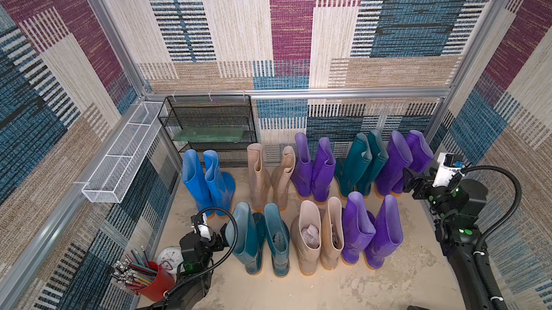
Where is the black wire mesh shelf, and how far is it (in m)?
(225, 125), 1.096 m
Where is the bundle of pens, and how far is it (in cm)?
(131, 272), 69.5 cm
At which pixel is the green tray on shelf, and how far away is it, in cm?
(188, 134), 99.7 cm
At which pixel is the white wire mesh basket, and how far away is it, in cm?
(113, 175), 73.0 cm
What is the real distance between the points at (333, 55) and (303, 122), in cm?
30.5
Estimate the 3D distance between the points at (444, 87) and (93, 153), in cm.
124.7
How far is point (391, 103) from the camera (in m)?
1.031
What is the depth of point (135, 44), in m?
0.823
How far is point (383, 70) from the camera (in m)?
0.910
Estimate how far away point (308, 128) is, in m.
1.126
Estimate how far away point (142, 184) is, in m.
0.945
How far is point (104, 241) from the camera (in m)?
0.755
